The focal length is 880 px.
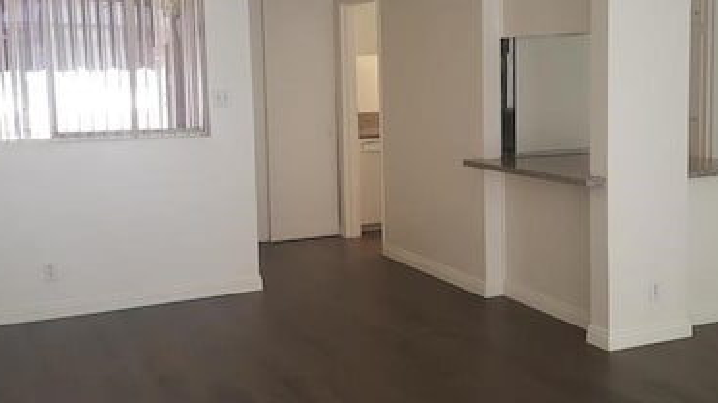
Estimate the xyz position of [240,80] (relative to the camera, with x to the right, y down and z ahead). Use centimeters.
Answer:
(-78, -81, 593)

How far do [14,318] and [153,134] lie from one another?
137 cm

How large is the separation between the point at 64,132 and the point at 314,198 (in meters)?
2.86

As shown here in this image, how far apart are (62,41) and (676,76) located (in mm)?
3593

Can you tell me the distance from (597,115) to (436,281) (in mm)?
2113

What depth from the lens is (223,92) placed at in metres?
5.89

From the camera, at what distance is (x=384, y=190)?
7.05 meters

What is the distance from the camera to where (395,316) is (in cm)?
537

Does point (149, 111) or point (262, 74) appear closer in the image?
point (149, 111)

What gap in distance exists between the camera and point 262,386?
4.28m

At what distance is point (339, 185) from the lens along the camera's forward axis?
26.4 feet

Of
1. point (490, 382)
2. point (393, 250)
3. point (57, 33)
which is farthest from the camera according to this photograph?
point (393, 250)

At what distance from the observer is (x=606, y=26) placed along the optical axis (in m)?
4.35

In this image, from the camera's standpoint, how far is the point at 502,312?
5.36 m

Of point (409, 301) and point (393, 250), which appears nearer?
point (409, 301)

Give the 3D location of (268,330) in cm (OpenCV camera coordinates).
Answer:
(-52, 73, 520)

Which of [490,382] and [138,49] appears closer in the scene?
[490,382]

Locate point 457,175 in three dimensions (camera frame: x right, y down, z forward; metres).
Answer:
(0.67, -0.18, 5.96)

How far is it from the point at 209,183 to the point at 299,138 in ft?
6.75

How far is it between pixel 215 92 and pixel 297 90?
2.04 metres

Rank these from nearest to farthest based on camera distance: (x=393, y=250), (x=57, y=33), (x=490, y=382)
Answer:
(x=490, y=382) → (x=57, y=33) → (x=393, y=250)

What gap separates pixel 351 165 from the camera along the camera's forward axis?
26.0ft

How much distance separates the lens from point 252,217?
6086 mm
